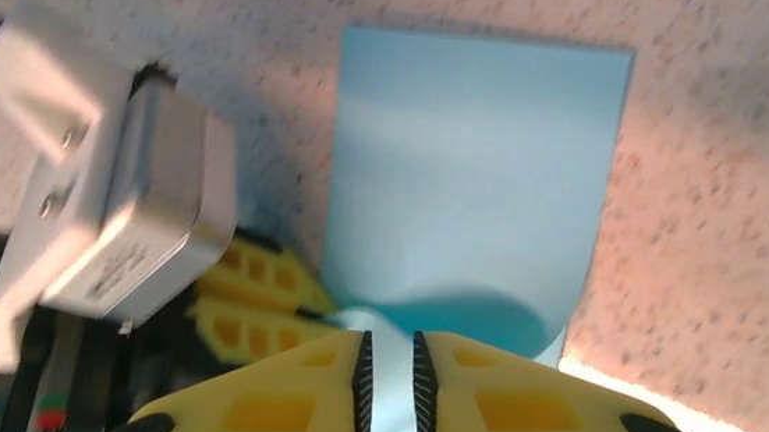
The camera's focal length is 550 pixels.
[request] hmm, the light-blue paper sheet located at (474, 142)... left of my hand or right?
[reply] right
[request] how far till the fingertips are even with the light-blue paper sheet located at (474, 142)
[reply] 3.6 inches more.
